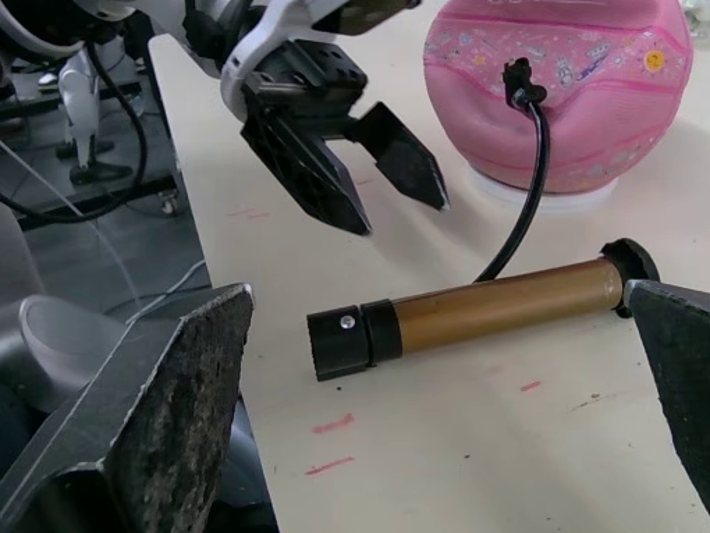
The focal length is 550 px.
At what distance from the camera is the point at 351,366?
27.2 centimetres

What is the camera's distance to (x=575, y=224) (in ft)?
1.216

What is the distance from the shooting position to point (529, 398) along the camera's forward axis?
0.888ft

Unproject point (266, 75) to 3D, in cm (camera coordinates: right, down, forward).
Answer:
(-4.3, -9.4, 27.1)

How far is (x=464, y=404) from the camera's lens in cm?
27.3

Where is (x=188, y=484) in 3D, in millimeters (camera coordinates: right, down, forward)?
(-22, 29, 73)

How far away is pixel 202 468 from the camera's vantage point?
3.03 inches

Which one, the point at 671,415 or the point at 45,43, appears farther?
the point at 45,43

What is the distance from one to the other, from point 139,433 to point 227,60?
263 millimetres

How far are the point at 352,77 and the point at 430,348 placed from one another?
148 mm

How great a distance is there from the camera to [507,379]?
11.07 inches

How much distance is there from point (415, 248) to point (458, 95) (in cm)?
11.1

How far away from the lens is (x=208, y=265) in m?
0.375

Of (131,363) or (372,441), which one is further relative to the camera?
(372,441)

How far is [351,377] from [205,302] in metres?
0.215

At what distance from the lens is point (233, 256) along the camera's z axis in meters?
0.379

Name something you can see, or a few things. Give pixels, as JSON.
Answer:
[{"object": "needle", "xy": [514, 81]}]

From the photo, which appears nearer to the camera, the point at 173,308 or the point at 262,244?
the point at 173,308
